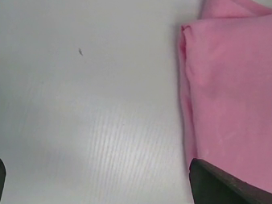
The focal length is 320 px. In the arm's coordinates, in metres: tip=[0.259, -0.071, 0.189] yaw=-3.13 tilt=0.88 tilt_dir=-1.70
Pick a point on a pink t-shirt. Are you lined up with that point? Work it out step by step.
Pink t-shirt: pixel (266, 117)
Going straight down, the gripper lands at: (67, 143)
Offset right in the image ≈ 0.215 m
Offset up in the image ≈ 0.028 m
Image right, in the arm's axes = (cos(yaw), sin(yaw)) = (cos(-3.13), sin(-3.13)) = (-1.000, -0.012)
Image up, in the arm's axes = (-sin(yaw), cos(yaw)) = (0.012, -1.000)
Move = offset right × image right + offset up × image up = 0.215 × (-1.000, -0.012) + 0.028 × (0.012, -1.000) = (-0.215, -0.031) m
New position = tip + move = (0.259, -0.071) + (-0.215, -0.031) = (0.044, -0.102) m
Distance to move = √((-0.215)² + (-0.031)²) = 0.217 m
Lined up (within 0.02 m)? 0.217 ≥ 0.02, so no
